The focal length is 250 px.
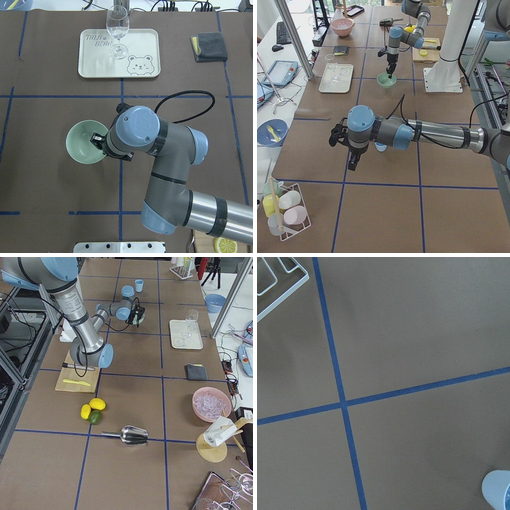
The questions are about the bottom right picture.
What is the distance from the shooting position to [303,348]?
0.420 metres

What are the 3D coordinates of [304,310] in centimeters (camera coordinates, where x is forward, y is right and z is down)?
(43.0, -14.1, -12.9)

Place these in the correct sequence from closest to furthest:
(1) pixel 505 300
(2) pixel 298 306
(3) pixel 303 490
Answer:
(3) pixel 303 490 → (2) pixel 298 306 → (1) pixel 505 300

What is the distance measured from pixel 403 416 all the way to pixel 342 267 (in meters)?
0.292

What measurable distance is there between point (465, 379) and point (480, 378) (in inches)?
1.03

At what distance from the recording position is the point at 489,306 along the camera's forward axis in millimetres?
461

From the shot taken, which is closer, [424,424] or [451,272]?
[424,424]

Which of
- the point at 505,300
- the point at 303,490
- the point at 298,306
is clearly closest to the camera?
the point at 303,490

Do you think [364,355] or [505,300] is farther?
[505,300]

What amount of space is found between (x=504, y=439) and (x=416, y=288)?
30.6cm

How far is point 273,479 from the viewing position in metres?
0.384

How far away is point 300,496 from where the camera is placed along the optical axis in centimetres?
38.4

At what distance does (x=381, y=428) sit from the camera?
0.411 m

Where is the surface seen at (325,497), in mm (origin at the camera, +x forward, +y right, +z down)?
(387, -93, 183)

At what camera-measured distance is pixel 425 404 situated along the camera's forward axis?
0.423 m

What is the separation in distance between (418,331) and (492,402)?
0.178m

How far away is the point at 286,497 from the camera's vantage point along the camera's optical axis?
38.2cm

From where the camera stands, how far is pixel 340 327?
43.2 cm

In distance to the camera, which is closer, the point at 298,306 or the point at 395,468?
the point at 395,468

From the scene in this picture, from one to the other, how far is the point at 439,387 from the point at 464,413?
0.061 meters

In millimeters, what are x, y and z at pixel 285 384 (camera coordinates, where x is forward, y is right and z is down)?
(408, -167, 2)

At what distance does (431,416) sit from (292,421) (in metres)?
0.233

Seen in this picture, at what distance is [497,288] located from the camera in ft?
1.537
